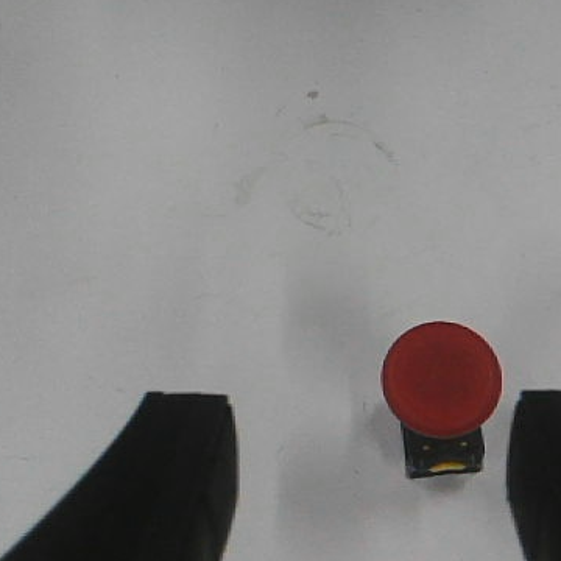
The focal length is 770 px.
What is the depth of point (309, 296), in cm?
33.9
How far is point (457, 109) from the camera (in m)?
0.381
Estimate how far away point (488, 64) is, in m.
0.393
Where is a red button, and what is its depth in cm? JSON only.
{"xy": [440, 368], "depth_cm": 24.4}
